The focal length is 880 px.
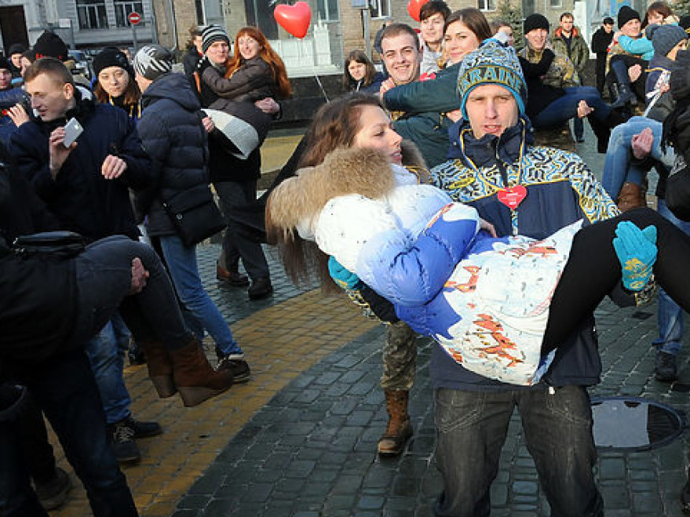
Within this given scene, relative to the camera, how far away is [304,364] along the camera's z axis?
6.14 metres

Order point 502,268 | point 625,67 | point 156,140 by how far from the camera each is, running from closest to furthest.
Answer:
point 502,268, point 156,140, point 625,67

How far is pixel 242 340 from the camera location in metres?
6.75

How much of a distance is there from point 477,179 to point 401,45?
2.84m

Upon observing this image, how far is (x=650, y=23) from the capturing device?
12.6 meters

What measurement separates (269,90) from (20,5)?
63.3m

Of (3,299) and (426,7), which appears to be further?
(426,7)

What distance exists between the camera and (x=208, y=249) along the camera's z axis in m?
9.83

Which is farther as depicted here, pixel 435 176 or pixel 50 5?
pixel 50 5

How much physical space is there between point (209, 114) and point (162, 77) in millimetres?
978

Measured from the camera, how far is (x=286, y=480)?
177 inches

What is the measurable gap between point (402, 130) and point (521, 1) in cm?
3269

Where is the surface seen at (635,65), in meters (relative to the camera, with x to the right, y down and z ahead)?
(2.91, -1.94, 8.72)

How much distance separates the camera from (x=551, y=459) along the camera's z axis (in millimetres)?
2917

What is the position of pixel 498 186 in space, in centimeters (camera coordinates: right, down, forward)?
(53, -25, 299)

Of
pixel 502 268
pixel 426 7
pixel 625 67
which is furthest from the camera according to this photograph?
pixel 625 67

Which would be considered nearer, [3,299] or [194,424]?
[3,299]

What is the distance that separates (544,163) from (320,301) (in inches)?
186

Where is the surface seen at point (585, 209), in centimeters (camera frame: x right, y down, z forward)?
(81, -17, 294)

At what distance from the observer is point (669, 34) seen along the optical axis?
247 inches

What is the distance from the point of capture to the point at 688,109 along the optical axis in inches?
134

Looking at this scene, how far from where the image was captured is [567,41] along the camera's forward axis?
16.2m

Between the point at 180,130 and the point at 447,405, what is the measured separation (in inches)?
140
